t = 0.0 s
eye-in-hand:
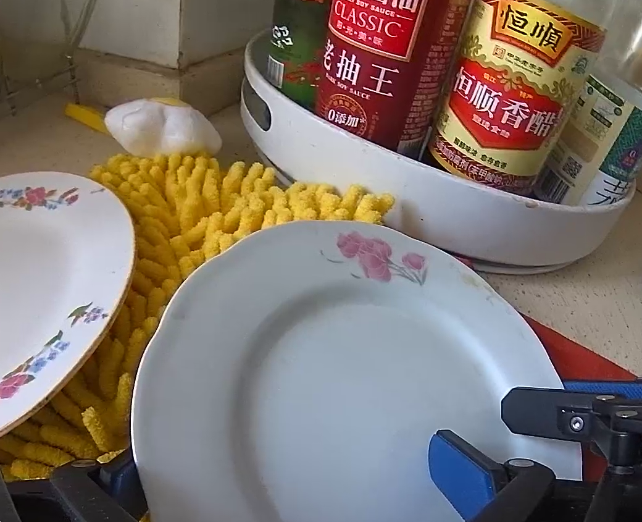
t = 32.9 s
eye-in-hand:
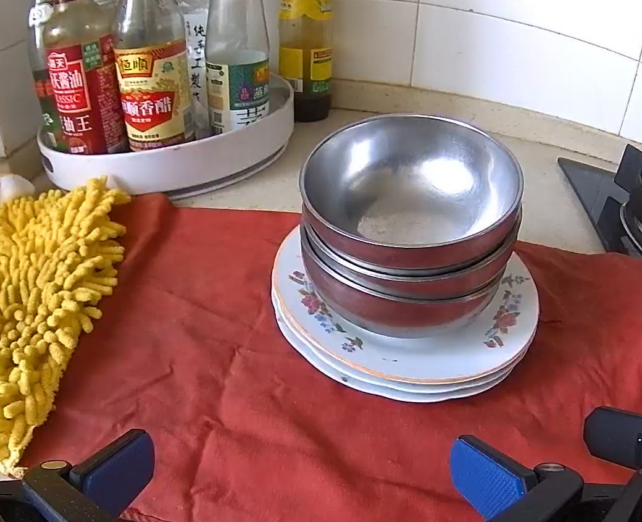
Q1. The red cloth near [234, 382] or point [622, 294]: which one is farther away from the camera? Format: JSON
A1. {"result": "point [622, 294]"}

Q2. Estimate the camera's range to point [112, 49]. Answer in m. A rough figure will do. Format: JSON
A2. {"result_m": 0.35}

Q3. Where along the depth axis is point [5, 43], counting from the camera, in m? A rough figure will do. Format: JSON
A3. {"result_m": 0.40}

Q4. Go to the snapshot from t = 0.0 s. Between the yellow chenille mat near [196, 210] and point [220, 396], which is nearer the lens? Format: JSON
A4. {"result": "point [220, 396]"}

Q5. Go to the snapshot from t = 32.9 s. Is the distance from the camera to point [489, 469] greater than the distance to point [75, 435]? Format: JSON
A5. {"result": false}

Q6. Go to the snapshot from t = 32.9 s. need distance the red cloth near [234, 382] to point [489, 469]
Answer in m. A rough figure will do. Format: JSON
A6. {"result_m": 0.18}

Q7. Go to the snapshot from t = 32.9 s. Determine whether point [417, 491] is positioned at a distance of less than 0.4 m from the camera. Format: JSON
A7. {"result": true}

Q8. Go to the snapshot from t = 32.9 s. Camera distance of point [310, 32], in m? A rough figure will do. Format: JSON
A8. {"result_m": 0.51}

